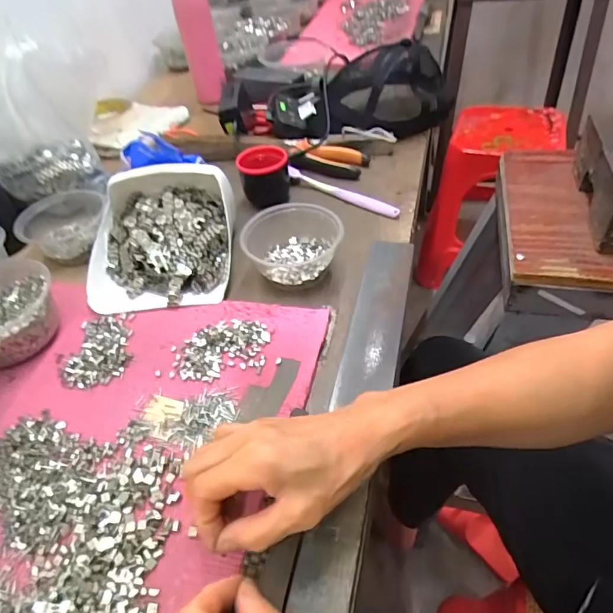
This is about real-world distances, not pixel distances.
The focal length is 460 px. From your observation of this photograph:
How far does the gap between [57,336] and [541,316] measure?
551 mm

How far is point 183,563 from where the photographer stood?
12.03 inches

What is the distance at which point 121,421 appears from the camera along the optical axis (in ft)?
1.263

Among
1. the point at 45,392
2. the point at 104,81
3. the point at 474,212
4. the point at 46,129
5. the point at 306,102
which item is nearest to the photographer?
the point at 45,392

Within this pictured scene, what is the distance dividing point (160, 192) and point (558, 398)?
1.567 feet

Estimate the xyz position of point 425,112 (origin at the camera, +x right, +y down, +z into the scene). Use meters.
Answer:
(0.182, -0.298, 0.704)

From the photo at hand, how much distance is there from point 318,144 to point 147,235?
306 millimetres

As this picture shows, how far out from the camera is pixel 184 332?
455 millimetres

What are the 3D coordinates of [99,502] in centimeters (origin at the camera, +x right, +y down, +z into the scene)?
(-15.1, 14.3, 33.5)

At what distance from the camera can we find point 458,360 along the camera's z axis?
60.9 cm

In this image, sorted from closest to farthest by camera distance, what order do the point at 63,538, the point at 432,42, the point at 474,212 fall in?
the point at 63,538 → the point at 432,42 → the point at 474,212

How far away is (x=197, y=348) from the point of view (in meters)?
0.428

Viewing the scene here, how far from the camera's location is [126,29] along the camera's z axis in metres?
0.951

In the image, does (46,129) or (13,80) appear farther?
(46,129)

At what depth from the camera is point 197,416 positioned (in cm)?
37.8

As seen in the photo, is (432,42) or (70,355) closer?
(70,355)

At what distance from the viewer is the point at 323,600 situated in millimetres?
292

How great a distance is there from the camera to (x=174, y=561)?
0.307m

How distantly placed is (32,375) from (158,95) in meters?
0.695

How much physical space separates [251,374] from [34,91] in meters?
0.477

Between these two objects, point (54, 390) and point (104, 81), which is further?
point (104, 81)

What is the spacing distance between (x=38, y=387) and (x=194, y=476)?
225mm

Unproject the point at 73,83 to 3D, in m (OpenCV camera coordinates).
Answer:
(-0.328, -0.314, 0.646)
